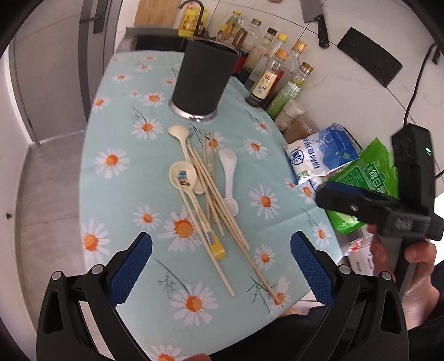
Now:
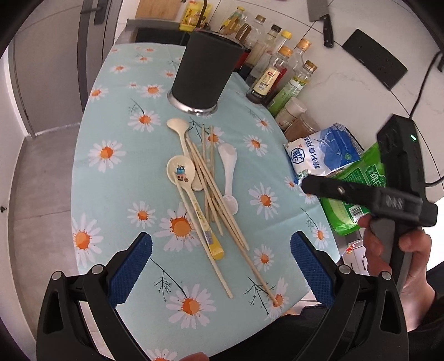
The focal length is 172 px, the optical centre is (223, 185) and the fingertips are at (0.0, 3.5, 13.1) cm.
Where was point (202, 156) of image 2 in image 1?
[203, 161]
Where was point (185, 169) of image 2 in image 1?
[187, 174]
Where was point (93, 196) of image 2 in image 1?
[100, 201]
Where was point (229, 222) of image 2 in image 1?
[229, 223]
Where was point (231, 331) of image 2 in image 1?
[233, 328]
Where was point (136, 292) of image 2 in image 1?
[140, 291]
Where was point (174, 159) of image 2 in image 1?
[176, 165]
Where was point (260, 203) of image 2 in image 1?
[260, 205]
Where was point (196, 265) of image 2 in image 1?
[199, 265]
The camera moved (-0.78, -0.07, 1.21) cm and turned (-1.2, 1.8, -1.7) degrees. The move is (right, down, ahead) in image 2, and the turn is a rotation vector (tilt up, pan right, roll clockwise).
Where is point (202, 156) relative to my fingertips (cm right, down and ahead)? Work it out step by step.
In image 1: (203, 161)
Lens distortion: small
Without the rotation = (203, 161) rotated by (1.2, -1.8, 1.7) degrees = (198, 157)
Shift in x = 198 - 202 = -4 px, too small to triangulate
Depth ≈ 28.6 cm
Right of the camera ≈ -3.4 cm
Down from the camera ≈ -5.0 cm
Offset = (right, down, depth) - fingertips = (-3.4, -5.0, 28.6) - (0.0, 3.5, 13.1) = (-3.4, -8.5, 15.5) cm
Is that point where the fingertips would close? no
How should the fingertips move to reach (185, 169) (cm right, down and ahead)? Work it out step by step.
In image 1: (187, 174)
Lens distortion: small
Without the rotation = (187, 174) rotated by (1.2, -1.8, 1.7) degrees = (182, 169)
Shift in x = 182 - 185 = -3 px, too small to triangulate
Depth ≈ 25.2 cm
Right of the camera ≈ -5.7 cm
Down from the camera ≈ -2.5 cm
Offset = (right, down, depth) - fingertips = (-5.7, -2.5, 25.2) - (0.0, 3.5, 13.1) = (-5.7, -6.0, 12.1) cm
Is that point where the fingertips would close? no
